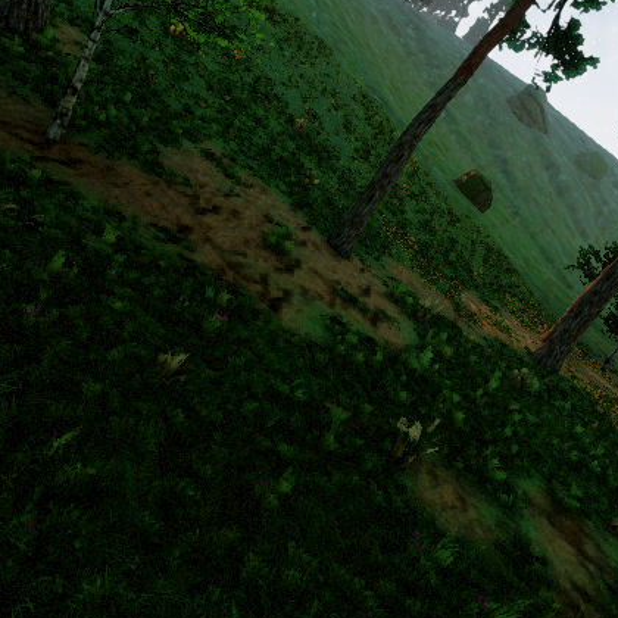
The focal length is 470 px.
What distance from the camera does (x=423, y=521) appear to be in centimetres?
552

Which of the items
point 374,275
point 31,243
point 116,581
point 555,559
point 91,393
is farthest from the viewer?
point 374,275

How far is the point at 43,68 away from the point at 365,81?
112ft

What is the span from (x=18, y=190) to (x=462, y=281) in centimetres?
2170

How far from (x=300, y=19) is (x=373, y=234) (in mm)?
23089

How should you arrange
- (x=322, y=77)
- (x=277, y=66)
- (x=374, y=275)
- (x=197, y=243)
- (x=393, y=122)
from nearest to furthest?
1. (x=197, y=243)
2. (x=374, y=275)
3. (x=277, y=66)
4. (x=322, y=77)
5. (x=393, y=122)

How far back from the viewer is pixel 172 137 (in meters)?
12.3

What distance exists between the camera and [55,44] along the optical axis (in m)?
12.0

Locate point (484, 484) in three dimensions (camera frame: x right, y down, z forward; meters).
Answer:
(2.54, 2.50, 6.96)

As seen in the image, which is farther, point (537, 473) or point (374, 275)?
point (374, 275)

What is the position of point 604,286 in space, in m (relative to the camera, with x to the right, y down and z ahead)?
(10.94, -0.90, 17.21)

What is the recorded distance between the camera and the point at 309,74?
90.7 ft

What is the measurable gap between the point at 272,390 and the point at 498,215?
2239 inches

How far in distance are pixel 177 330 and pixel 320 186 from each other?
1478 centimetres

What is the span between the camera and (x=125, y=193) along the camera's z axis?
315 inches

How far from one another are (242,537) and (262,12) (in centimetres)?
3273

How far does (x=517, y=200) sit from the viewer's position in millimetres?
64315

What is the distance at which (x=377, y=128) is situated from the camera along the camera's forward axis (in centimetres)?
3143

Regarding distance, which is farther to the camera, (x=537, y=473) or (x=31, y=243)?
(x=537, y=473)

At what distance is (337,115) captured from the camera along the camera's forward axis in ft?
88.4

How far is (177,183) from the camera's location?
9.97 meters

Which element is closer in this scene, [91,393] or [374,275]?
[91,393]

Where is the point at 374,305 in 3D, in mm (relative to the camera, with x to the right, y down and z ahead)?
(1596, -134, 11418)
